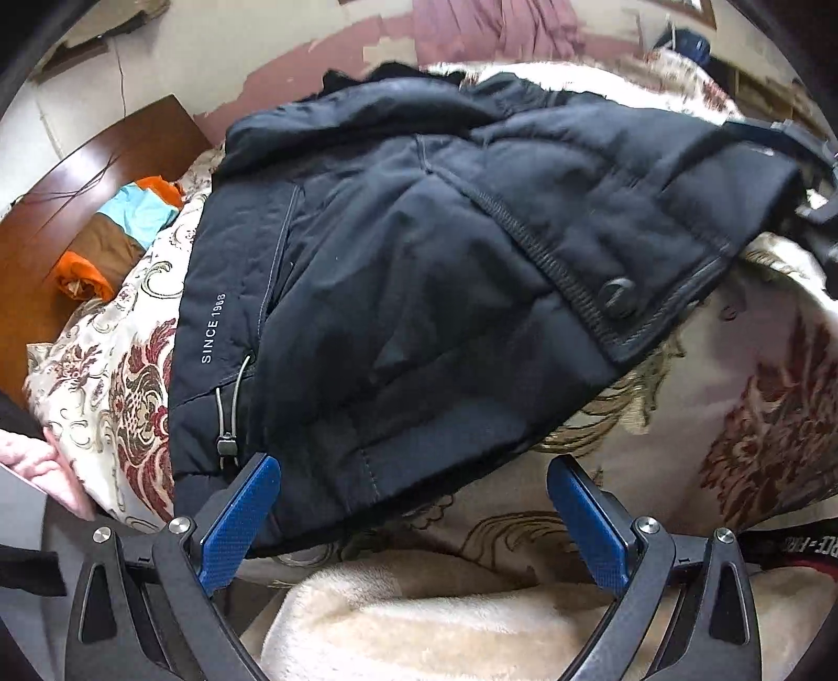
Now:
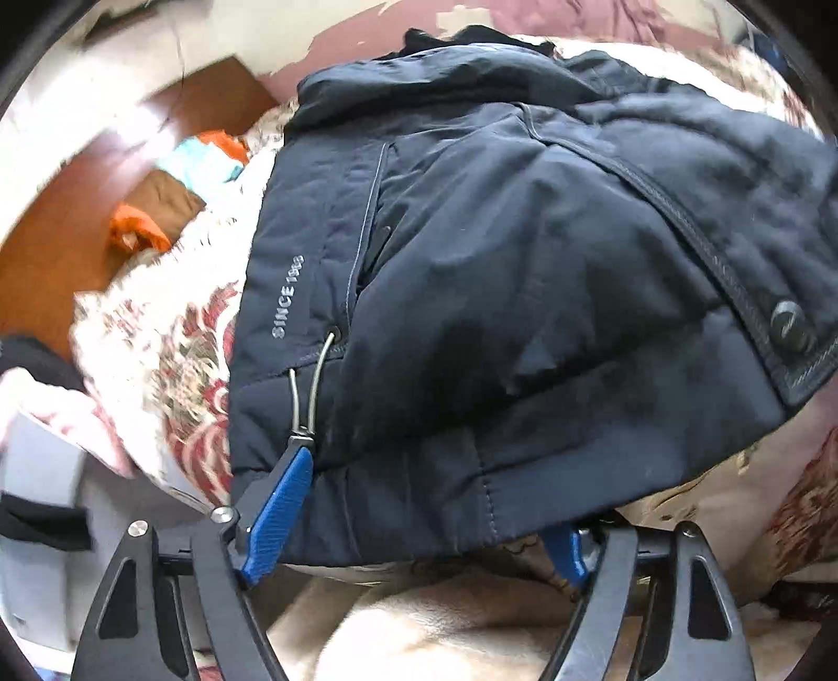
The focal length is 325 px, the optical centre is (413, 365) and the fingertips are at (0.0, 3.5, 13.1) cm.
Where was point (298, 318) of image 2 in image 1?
[221, 346]
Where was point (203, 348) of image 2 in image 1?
[148, 382]
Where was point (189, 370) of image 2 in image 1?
[137, 402]
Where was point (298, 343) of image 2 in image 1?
[222, 366]
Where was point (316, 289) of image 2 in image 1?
[235, 321]
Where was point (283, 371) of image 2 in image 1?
[211, 390]
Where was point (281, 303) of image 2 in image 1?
[208, 334]
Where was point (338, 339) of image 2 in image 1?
[253, 360]
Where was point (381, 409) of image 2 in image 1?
[280, 409]
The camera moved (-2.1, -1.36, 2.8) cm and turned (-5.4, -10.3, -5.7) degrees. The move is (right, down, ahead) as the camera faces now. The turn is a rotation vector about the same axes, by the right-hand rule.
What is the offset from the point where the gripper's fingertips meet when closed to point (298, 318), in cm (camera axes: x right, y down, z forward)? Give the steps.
Same point in image 1: (221, 346)
Lens distortion: too large to triangulate
Depth ≈ 15.9 cm
Right of the camera ≈ -5.9 cm
Down from the camera ≈ -2.4 cm
From the fingertips = (right, down, depth) - fingertips = (-5.9, -2.4, 15.9) - (0.0, 3.5, 13.1) = (-5.9, -5.9, 2.8) cm
Would closing now pinch that exact spot? no
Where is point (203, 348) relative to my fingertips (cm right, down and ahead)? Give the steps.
Same point in image 1: (148, 382)
Lens distortion: too large to triangulate
Depth ≈ 18.6 cm
Right of the camera ≈ -14.2 cm
Down from the camera ≈ -1.1 cm
From the fingertips = (right, down, depth) - fingertips = (-14.2, -1.1, 18.6) - (0.0, 3.5, 13.1) = (-14.2, -4.6, 5.5) cm
Would closing now pinch that exact spot? no
